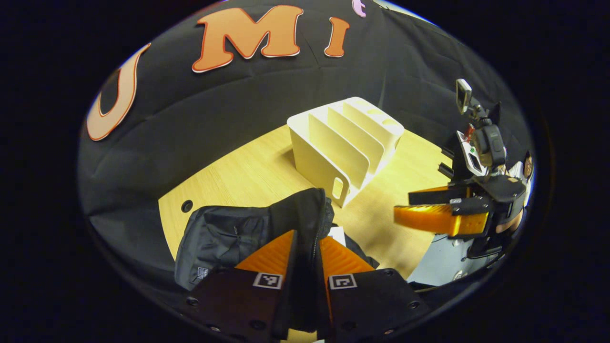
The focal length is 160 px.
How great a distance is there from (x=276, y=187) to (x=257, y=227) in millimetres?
179

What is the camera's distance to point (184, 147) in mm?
404

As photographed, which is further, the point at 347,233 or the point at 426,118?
the point at 426,118

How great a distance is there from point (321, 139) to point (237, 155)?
0.355 meters

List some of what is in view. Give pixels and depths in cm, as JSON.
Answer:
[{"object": "white bookshelf", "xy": [345, 147], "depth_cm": 38.0}, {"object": "wooden table", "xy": [248, 176], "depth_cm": 49.7}, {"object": "black schoolbag", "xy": [224, 236], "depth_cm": 29.5}]

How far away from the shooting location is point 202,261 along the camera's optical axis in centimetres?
23.1

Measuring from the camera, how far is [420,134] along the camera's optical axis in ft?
3.051

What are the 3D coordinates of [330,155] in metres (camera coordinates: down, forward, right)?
(-0.068, 0.449, 0.076)

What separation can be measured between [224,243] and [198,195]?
27.2 cm

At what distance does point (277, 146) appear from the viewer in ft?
1.963

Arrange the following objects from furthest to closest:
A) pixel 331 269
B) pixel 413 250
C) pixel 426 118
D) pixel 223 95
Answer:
1. pixel 426 118
2. pixel 223 95
3. pixel 413 250
4. pixel 331 269

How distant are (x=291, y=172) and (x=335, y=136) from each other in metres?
0.201

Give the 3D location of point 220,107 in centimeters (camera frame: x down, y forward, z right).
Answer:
(-25.4, 40.1, -27.9)

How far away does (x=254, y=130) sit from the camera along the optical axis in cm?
58.9

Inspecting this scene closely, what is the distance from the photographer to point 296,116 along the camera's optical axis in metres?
0.392

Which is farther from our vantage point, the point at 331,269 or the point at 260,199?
the point at 260,199

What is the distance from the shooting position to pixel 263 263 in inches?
3.31

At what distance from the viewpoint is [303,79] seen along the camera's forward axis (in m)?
0.521
